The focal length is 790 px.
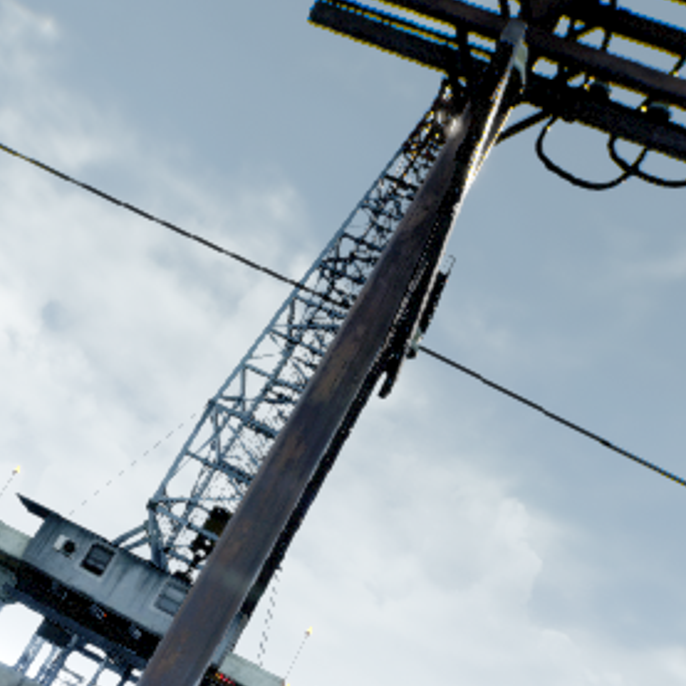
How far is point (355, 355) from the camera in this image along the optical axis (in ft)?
11.7

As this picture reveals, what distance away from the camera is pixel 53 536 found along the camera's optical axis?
74.7 ft

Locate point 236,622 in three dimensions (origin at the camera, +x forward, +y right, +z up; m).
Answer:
(22.04, -3.11, -8.24)

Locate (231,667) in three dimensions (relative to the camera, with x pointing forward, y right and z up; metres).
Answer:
(22.49, -3.34, -9.86)

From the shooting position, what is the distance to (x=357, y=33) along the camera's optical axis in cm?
488

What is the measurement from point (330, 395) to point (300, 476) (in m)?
0.39

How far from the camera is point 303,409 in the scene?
340 centimetres

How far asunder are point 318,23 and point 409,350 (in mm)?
1863

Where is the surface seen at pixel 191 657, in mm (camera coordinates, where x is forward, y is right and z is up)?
(2780, -566, -1186)

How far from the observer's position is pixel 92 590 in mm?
22017

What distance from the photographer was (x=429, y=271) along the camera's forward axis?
3984 millimetres

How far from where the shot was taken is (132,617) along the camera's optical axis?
21725 millimetres

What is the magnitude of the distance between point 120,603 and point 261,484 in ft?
68.8

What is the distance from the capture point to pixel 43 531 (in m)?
22.8

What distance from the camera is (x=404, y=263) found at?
12.6 feet

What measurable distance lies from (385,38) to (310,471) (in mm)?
2647
